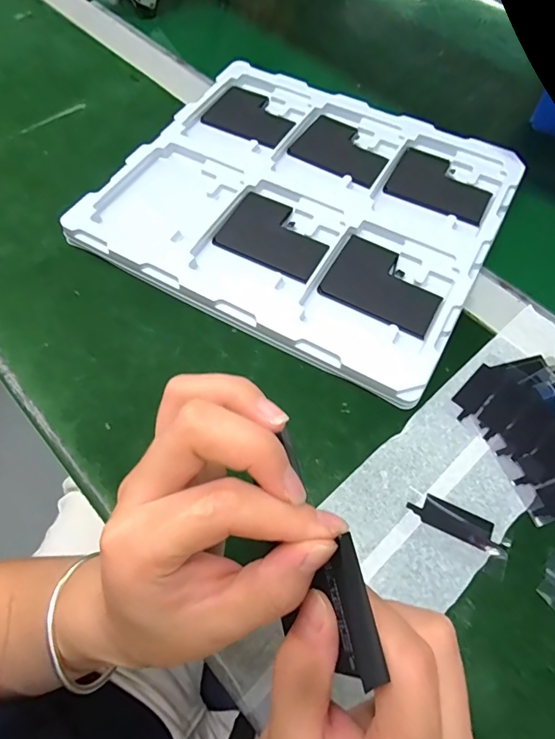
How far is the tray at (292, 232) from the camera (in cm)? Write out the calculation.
Edges: (60, 216), (423, 395)
True span: about 36.2 cm
Span in the image = sqrt((423 - 60)^2 + (395 - 216)^2) = 405 px
Focal length: about 440 px
Distance from the camera = focal length * true span / span in the image = 440 * 36.2 / 405 = 39.3 cm
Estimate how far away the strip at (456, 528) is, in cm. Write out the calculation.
Edges: (407, 503), (506, 549)
True span: about 6.9 cm
Span in the image = sqrt((506 - 407)^2 + (549 - 503)^2) = 109 px
Distance from the camera = focal length * true span / span in the image = 440 * 6.9 / 109 = 27.9 cm
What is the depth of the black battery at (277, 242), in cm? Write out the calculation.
Edges: (229, 216), (323, 257)
True span: about 8.7 cm
Span in the image = sqrt((323 - 229)^2 + (257 - 216)^2) = 103 px
Distance from the camera = focal length * true span / span in the image = 440 * 8.7 / 103 = 37.2 cm
